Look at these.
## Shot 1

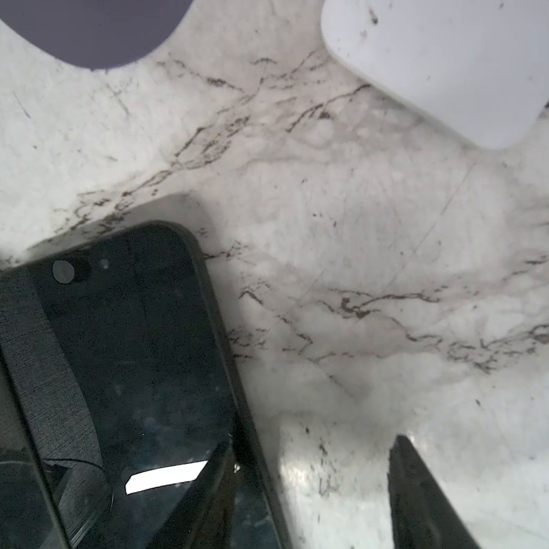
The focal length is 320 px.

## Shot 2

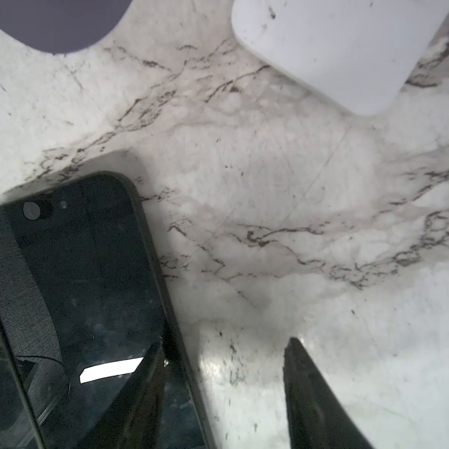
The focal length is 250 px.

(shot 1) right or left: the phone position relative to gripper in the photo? left
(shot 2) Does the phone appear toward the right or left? left
